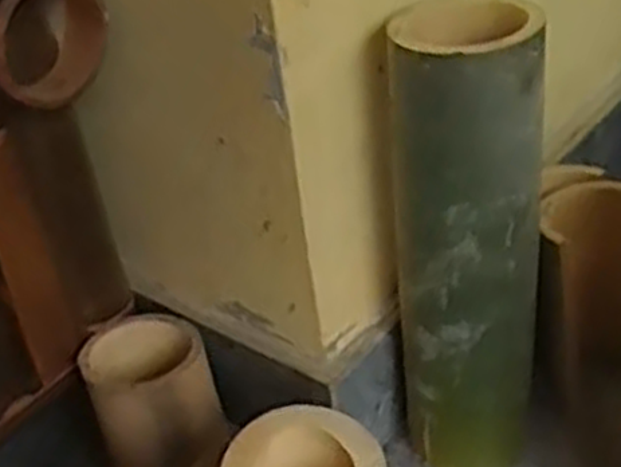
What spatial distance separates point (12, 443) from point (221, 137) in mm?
289

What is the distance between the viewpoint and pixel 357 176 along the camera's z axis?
650 millimetres

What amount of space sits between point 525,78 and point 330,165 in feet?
0.44

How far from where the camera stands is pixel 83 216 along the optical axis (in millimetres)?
682

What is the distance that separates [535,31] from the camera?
56.2 cm

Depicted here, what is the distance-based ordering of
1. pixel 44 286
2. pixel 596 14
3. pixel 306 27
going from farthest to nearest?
pixel 596 14
pixel 44 286
pixel 306 27

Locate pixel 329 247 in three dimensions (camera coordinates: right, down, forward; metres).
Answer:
(0.012, 0.009, 0.651)

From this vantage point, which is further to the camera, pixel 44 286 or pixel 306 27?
pixel 44 286

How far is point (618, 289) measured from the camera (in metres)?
0.74

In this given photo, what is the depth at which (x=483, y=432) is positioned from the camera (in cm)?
70.4

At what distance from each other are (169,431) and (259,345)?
3.77 inches

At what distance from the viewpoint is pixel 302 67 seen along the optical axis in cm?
58.0

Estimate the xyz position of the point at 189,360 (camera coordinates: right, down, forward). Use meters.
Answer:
(-0.082, 0.086, 0.677)

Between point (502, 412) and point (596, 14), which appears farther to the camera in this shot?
point (596, 14)

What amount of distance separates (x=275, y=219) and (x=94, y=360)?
16.7 centimetres

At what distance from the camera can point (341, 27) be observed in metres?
0.61

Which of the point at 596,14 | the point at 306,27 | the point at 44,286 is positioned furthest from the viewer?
the point at 596,14

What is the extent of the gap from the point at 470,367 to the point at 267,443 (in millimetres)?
165

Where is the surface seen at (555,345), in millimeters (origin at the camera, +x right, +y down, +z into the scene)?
(180, 82, 728)

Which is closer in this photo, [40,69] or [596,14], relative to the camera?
[40,69]

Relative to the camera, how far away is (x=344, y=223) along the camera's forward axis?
0.66 m

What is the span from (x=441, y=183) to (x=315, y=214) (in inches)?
3.34

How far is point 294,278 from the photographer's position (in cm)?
65.7
